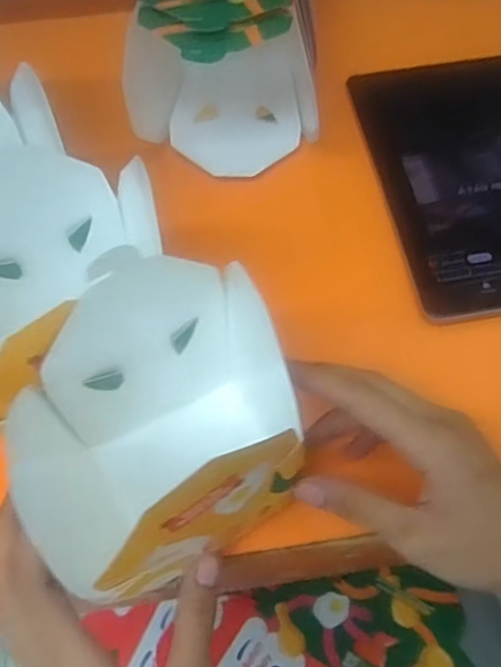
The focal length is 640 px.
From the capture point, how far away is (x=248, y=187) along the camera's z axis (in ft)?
1.548

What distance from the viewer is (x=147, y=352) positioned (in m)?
0.334

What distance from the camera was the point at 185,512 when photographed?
0.242m

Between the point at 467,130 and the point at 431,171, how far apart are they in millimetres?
53

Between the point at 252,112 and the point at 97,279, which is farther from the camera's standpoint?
the point at 252,112

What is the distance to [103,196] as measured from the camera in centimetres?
38.1

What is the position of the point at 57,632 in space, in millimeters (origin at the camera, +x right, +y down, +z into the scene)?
(-75, 119, 257)

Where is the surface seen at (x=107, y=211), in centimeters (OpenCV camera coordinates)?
(-8.2, -7.1, 38.6)

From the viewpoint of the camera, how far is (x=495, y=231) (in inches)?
16.22

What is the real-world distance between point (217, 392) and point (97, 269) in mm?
117

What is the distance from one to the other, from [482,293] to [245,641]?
1.104 ft

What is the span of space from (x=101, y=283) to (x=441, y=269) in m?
0.219

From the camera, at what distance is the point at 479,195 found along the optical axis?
42.9 cm

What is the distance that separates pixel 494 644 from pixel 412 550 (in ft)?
1.015

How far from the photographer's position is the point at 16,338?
0.896 feet

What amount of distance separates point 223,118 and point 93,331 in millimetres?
262

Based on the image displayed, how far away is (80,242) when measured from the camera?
1.274 feet

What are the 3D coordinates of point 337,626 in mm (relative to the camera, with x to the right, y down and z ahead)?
(73, 243, 515)

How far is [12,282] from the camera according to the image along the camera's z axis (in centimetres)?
37.9
